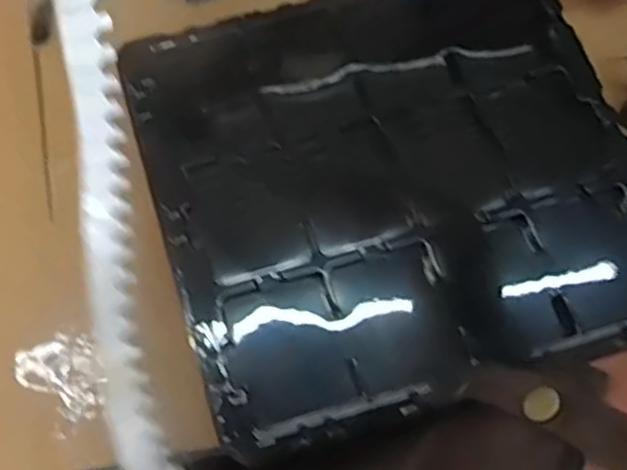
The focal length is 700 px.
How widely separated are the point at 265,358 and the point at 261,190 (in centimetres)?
14.4

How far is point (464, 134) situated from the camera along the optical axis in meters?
0.587

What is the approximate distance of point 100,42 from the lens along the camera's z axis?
1.310ft

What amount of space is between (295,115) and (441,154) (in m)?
0.122

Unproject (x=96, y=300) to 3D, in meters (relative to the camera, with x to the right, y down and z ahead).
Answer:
(-0.162, 0.049, 0.513)

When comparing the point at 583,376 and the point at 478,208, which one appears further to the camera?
the point at 478,208

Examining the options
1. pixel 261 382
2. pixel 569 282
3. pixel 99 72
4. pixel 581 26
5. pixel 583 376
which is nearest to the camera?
pixel 583 376

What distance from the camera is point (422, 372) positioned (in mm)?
525

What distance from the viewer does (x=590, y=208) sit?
58.1 cm

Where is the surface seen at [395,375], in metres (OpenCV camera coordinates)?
(0.057, 0.100, 0.524)

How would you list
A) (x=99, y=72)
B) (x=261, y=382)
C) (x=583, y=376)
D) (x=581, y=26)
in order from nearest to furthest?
(x=583, y=376), (x=99, y=72), (x=261, y=382), (x=581, y=26)

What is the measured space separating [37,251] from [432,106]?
1.437ft

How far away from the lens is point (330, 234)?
591mm

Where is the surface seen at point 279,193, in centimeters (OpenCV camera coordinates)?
(-2.9, -3.5, 58.8)

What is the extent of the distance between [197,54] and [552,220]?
1.021ft

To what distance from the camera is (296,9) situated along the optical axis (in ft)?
1.923

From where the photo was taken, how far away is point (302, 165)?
1.921ft

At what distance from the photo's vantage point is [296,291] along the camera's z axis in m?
0.529

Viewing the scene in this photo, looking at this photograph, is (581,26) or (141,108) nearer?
(141,108)

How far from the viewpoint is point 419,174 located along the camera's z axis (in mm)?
574

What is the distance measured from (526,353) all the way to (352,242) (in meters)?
0.152

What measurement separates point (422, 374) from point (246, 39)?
0.298m

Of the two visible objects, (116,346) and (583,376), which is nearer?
(583,376)
